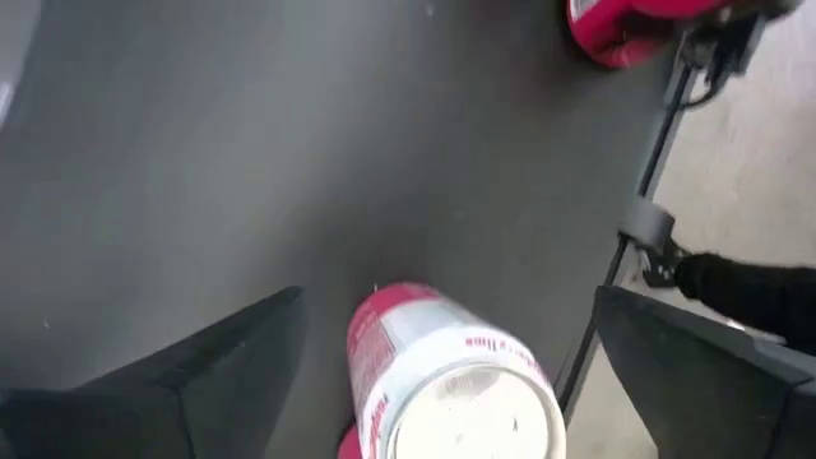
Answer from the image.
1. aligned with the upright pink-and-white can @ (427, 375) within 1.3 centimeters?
No
